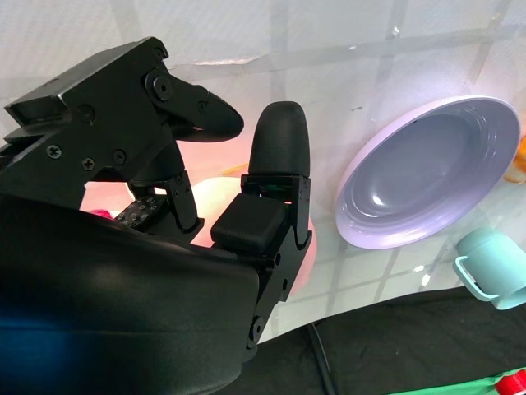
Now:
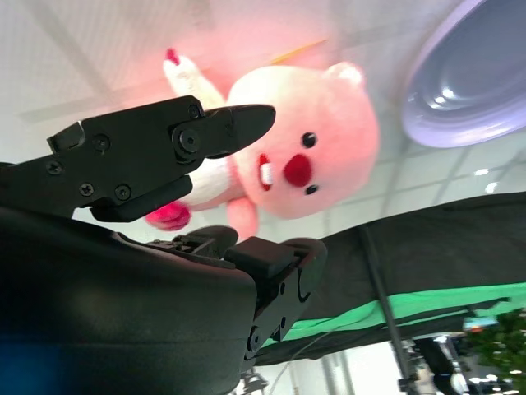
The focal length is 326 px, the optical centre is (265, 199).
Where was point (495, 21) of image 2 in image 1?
[399, 151]
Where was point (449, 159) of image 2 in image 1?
[382, 259]
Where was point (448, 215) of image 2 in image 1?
[391, 312]
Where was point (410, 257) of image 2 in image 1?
[360, 359]
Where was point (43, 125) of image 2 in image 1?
out of view
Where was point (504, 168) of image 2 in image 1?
[431, 266]
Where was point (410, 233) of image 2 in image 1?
[358, 332]
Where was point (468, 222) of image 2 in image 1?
[410, 319]
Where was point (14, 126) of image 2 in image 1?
out of view
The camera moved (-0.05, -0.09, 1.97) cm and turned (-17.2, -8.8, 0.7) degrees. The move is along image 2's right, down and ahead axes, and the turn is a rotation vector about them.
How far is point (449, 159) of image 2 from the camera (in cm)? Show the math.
Same point in image 1: (382, 259)
Lens distortion: small
Without the rotation = (382, 259) rotated by (17.2, 8.8, -0.7) degrees = (441, 159)
Disparity in x = 441 - 449 = -8 px, too small to triangulate
Depth ≈ 42.3 cm
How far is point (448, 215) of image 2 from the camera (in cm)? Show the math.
Same point in image 1: (391, 312)
Lens distortion: small
Without the rotation = (391, 312) rotated by (17.2, 8.8, -0.7) degrees = (444, 212)
Disparity in x = 444 - 448 = -4 px, too small to triangulate
Depth ≈ 83.8 cm
